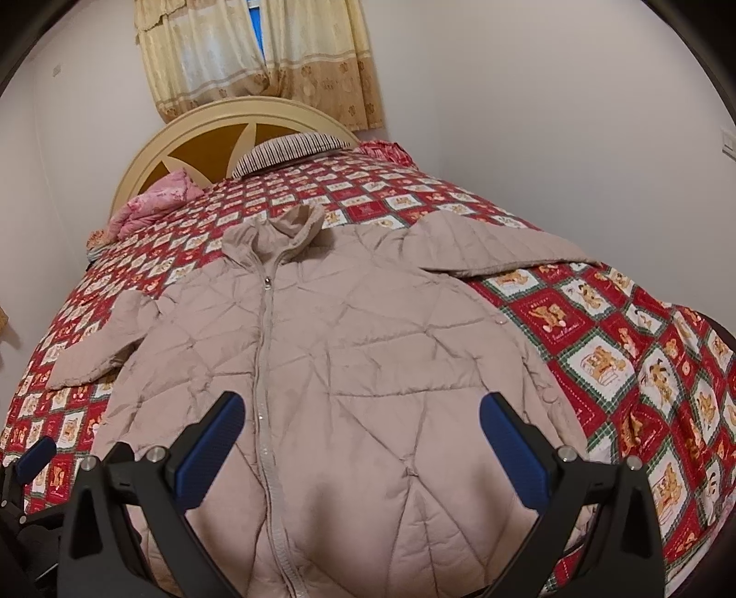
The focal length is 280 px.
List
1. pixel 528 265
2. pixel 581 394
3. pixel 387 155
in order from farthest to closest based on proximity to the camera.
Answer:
pixel 387 155
pixel 528 265
pixel 581 394

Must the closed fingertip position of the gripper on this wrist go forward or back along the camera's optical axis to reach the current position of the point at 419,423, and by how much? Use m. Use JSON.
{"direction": "forward", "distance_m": 0.060}

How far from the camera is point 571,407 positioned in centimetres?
17.1

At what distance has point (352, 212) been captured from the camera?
61.2 centimetres

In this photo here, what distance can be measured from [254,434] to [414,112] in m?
2.085

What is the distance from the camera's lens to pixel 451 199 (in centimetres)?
63.1

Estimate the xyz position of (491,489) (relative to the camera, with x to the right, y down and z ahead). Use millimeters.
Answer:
(84, 113, 143)

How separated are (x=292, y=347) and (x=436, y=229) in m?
0.271

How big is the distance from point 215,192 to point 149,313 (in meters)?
1.058

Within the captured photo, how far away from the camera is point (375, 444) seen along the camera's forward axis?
182mm

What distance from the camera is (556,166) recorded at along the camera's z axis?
96.2 cm

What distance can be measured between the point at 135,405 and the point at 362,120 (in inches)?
72.13

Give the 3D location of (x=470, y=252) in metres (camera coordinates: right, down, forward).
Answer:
(0.151, -0.084, 0.364)

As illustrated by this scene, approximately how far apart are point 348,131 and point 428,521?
1862mm

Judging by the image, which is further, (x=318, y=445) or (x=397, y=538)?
(x=318, y=445)

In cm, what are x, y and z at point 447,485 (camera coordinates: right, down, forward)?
(5.6, 11.0, 15.3)

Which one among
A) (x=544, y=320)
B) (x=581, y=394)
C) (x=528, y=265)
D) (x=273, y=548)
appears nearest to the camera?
(x=273, y=548)

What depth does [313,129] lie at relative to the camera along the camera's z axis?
1.440 meters

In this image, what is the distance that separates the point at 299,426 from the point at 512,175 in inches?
64.16

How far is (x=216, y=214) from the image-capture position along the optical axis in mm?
841

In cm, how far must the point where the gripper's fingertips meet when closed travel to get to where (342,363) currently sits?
11.6

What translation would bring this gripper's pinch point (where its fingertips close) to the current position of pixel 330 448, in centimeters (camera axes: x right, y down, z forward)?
(-2.2, 5.7, 5.3)

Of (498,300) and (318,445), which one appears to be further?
(498,300)

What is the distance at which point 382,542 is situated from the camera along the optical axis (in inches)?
5.22

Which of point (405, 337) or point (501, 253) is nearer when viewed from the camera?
point (405, 337)

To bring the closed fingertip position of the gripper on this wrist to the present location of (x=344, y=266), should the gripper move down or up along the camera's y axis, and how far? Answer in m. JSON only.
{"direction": "up", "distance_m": 0.103}

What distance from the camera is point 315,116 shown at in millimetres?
1392
